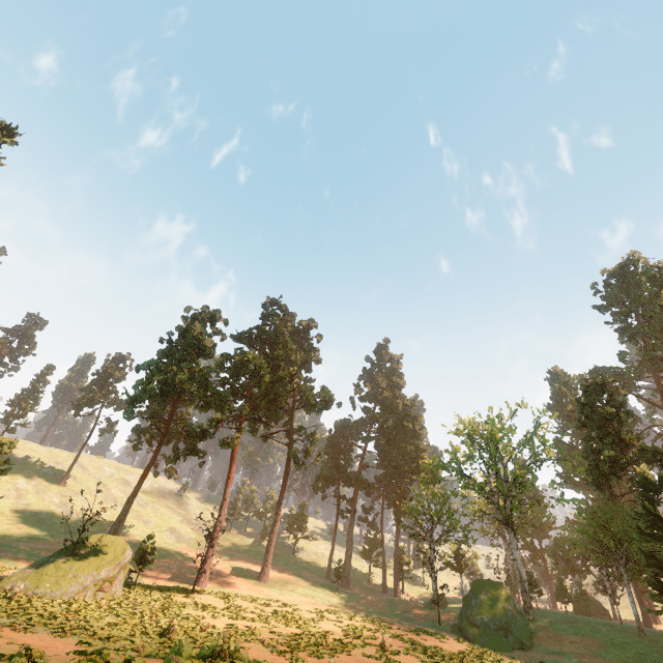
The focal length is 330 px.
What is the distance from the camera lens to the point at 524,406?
140ft

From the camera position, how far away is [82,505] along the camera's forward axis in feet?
170

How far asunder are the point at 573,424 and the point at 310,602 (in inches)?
2139

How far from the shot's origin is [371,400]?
205ft

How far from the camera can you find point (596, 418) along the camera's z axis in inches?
1473

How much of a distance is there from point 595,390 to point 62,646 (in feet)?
163

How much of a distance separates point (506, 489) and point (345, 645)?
2919 centimetres

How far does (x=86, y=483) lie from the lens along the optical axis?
6084cm

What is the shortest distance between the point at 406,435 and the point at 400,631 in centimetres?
3031

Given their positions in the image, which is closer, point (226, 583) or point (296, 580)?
point (226, 583)

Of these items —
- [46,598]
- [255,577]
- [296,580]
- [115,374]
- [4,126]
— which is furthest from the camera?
[115,374]

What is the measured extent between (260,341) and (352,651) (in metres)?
34.0

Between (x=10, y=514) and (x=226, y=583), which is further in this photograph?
(x=10, y=514)

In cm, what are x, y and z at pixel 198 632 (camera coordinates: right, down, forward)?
(-718, 1623, 1788)

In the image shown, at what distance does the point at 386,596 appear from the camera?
48000 mm

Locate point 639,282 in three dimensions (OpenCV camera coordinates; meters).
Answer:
(54.88, -8.76, 59.03)

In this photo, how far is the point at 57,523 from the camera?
4350 centimetres

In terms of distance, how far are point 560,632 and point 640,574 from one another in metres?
10.8

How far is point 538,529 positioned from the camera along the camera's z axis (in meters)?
59.7

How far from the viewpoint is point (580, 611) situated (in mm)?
42188

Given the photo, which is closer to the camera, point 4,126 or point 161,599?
point 161,599

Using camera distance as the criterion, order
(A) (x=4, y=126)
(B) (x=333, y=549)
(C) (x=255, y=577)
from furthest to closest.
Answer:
(B) (x=333, y=549) → (C) (x=255, y=577) → (A) (x=4, y=126)

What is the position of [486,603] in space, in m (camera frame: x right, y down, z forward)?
(15.27, 26.81, 32.69)
